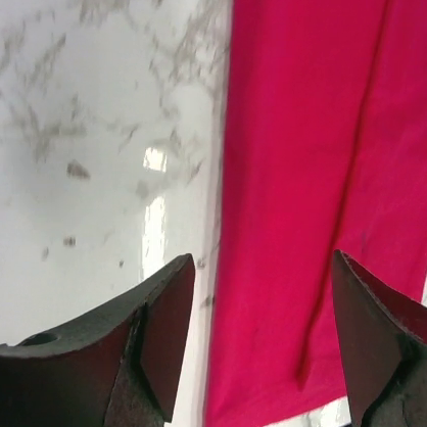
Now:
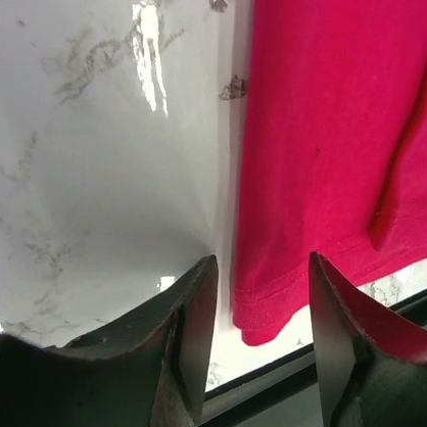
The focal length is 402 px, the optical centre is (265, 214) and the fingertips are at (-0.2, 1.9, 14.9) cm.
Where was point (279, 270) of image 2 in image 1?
[234, 403]
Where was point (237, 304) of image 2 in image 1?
out of view
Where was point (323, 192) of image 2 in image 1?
[262, 354]
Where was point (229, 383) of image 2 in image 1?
out of view
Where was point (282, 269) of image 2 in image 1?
[236, 402]
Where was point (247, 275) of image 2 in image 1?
[214, 406]
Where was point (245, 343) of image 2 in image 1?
out of view
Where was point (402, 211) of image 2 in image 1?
[317, 363]
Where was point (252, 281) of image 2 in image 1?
[216, 411]
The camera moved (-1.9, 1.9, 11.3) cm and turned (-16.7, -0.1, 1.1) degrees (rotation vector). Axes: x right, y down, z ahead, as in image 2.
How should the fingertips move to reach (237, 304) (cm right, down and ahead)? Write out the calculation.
In image 1: out of view, so can't triangulate
Depth ≈ 15.9 cm
Right of the camera = (x - centre x) * depth / focal length = (237 - 265) * 15.9 / 402 = -1.1 cm
Down from the camera = (y - centre y) * depth / focal length = (304 - 214) * 15.9 / 402 = 3.6 cm
Offset = (right, down, depth) - fingertips = (-1.1, 3.6, 15.9) - (-0.2, 1.9, 14.9) = (-0.9, 1.7, 1.0) cm
Would closing now pinch that exact spot? no
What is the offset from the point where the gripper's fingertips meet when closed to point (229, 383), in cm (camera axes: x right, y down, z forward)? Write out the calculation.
In image 1: out of view, so can't triangulate
Depth ≈ 19.7 cm
Right of the camera = (x - centre x) * depth / focal length = (229 - 265) * 19.7 / 402 = -1.8 cm
Down from the camera = (y - centre y) * depth / focal length = (383 - 214) * 19.7 / 402 = 8.3 cm
Offset = (right, down, depth) - fingertips = (-1.8, 8.3, 19.7) - (-0.2, 1.9, 14.9) = (-1.6, 6.4, 4.8) cm
Would closing now pinch that exact spot? no
